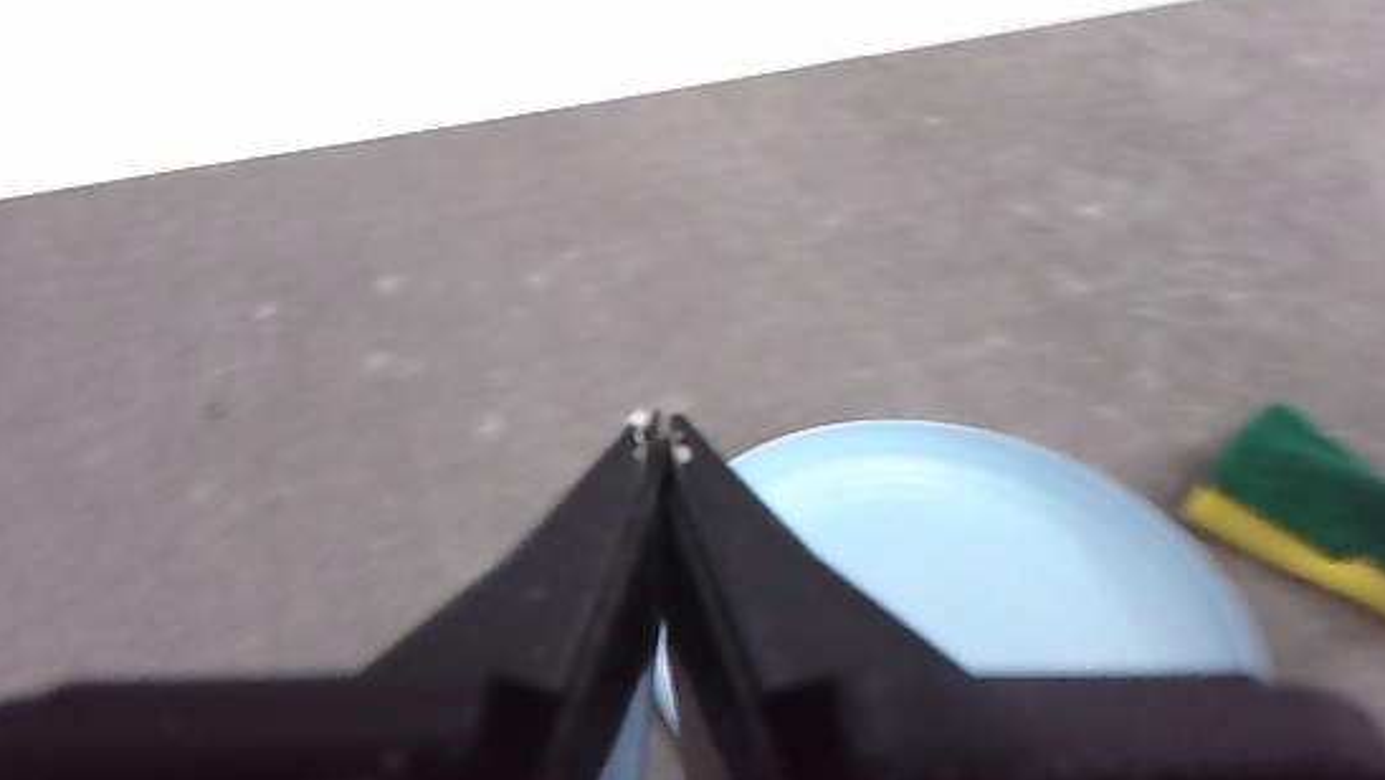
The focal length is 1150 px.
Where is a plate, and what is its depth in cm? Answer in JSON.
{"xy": [983, 545], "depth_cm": 44.3}
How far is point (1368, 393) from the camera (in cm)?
53.0
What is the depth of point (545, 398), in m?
0.533
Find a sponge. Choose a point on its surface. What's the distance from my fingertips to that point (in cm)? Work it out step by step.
Where the fingertips would meet: at (659, 454), depth ≈ 13.3 cm
Sponge: at (1328, 517), depth ≈ 42.2 cm
Forward = object depth - fingertip depth = 42.2 - 13.3 = 28.9 cm
Right of the fingertips ≈ 24.4 cm
Down from the fingertips ≈ 8.1 cm
Straight-line distance = sqrt(forward^2 + right^2 + down^2) = sqrt(28.9^2 + 24.4^2 + 8.1^2) = 38.7 cm
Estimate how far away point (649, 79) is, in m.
0.837
